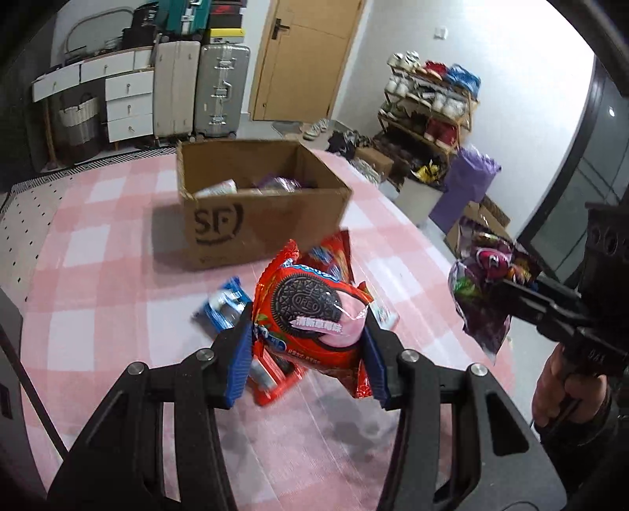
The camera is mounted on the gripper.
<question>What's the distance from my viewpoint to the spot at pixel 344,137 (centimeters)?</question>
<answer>200.8 centimeters</answer>
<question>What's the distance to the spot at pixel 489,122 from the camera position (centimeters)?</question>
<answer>117.5 centimeters</answer>
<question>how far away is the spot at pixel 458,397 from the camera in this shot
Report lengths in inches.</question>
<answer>2.4 inches</answer>
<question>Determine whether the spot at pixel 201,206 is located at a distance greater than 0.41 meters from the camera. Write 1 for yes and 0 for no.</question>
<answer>0</answer>
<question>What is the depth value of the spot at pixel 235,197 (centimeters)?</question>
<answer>23.1 centimeters</answer>
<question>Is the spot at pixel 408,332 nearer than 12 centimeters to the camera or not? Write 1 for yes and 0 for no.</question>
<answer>0</answer>
